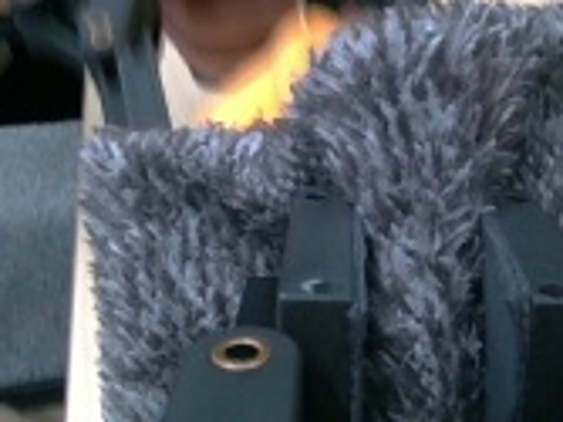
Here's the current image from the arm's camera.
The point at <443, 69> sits 83 millimetres from the camera.
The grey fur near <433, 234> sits 85 millimetres from the camera.
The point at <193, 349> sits 69 millimetres from the camera.
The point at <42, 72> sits 1326 millimetres from the camera.
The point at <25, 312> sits 1275 millimetres from the camera.
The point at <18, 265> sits 1370 millimetres from the camera.
